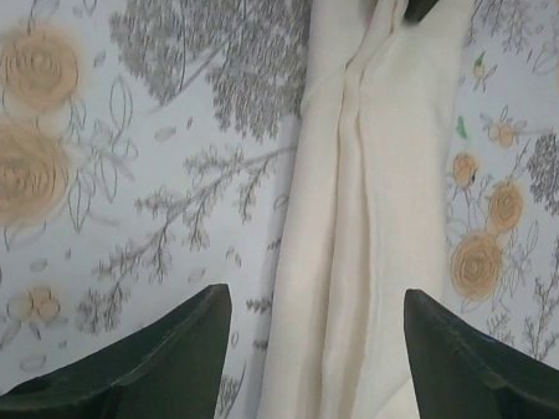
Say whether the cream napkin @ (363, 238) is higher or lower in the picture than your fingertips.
Higher.
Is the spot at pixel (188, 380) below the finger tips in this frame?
Yes.
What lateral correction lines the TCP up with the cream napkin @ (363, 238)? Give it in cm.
2.1 cm right.
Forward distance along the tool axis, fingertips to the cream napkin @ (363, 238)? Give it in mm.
Around 62 mm.
